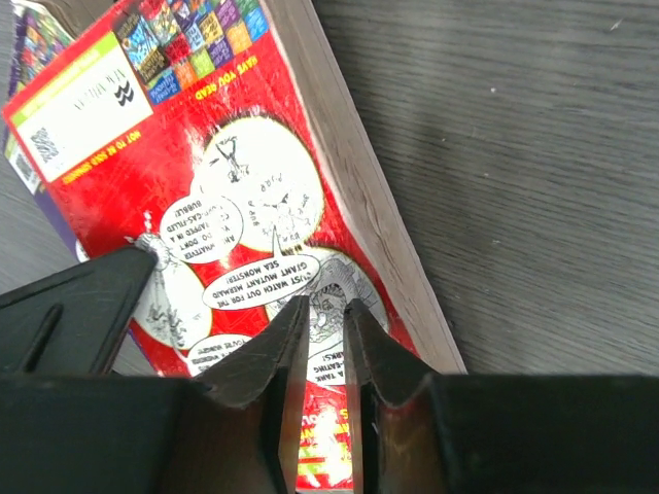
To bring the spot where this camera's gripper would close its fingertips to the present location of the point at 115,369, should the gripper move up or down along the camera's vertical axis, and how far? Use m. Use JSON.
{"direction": "down", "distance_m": 0.073}

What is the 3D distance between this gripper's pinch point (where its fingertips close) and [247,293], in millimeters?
30

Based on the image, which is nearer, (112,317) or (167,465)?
(167,465)

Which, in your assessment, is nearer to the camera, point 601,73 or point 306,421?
point 601,73

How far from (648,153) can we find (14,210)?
0.373 m

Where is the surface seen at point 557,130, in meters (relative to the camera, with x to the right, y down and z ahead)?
(0.066, -0.034, 0.128)

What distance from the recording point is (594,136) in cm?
12.4

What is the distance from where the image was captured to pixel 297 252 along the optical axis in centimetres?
14.6

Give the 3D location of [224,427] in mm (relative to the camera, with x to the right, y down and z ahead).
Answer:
(-10, 18, 44)

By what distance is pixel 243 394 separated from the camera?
69 millimetres

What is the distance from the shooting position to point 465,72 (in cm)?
13.5

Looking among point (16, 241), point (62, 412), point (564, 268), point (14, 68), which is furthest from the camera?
point (16, 241)

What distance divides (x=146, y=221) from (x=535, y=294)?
0.463 ft

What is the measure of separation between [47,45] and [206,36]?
0.093 metres

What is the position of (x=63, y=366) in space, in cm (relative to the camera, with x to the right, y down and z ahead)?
(-9.3, 4.2, 15.5)

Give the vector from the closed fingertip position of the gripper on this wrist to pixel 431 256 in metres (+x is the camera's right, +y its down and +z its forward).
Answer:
(0.040, -0.016, 0.016)

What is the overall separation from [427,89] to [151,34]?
87 mm

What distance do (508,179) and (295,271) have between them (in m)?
0.075

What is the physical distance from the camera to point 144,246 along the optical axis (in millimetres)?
170

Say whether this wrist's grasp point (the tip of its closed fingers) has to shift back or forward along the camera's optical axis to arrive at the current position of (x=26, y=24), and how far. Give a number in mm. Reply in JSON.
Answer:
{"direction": "forward", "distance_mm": 27}

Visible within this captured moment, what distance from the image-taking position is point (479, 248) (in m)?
0.154

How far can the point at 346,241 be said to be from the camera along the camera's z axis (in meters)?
0.138

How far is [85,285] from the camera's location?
0.537 ft

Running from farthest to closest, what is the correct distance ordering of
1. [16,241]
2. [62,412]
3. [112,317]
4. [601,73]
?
[16,241]
[112,317]
[601,73]
[62,412]

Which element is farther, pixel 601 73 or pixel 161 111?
pixel 161 111

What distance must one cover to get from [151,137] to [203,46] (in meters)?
0.037

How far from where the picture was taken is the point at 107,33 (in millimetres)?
142
